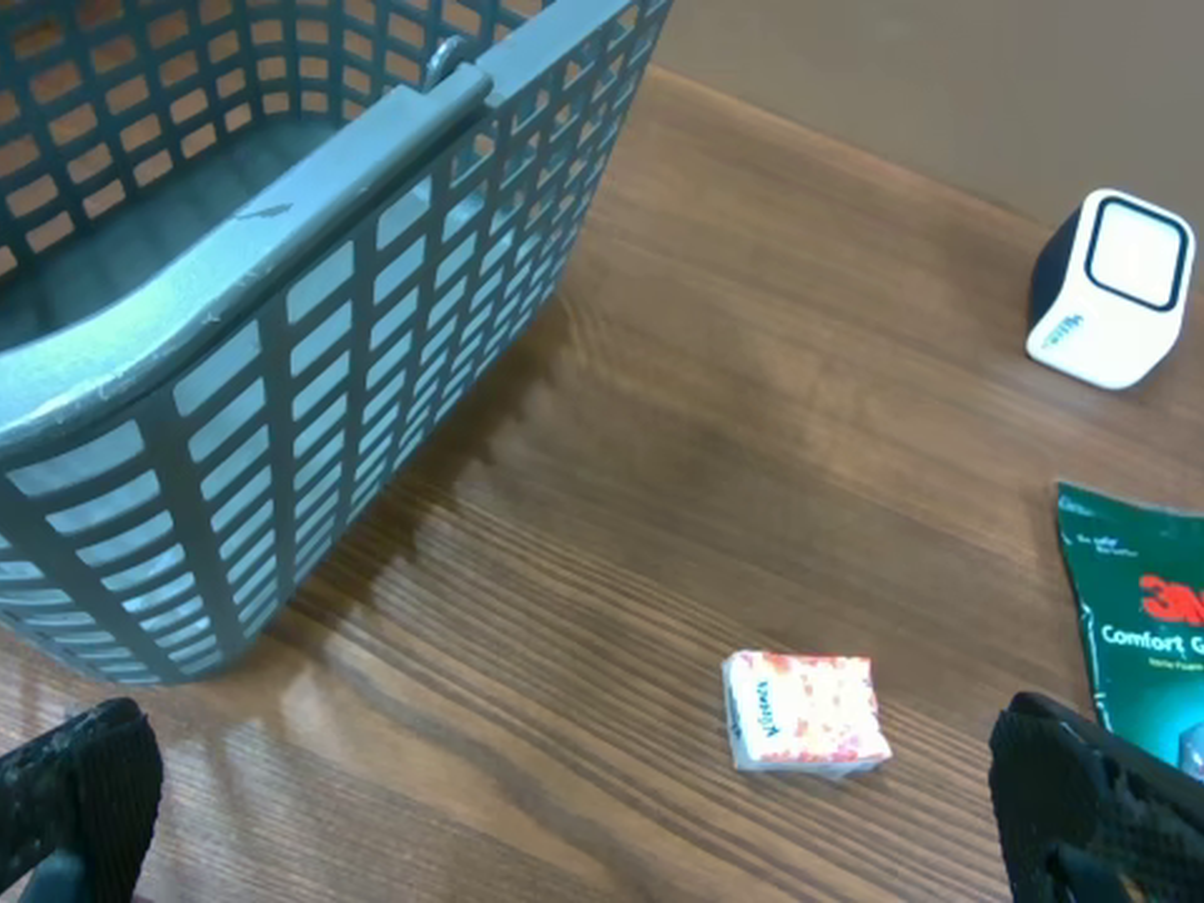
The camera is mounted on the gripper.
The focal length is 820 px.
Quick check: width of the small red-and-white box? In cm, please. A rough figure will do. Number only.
7

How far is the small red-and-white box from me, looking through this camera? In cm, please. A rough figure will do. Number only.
39

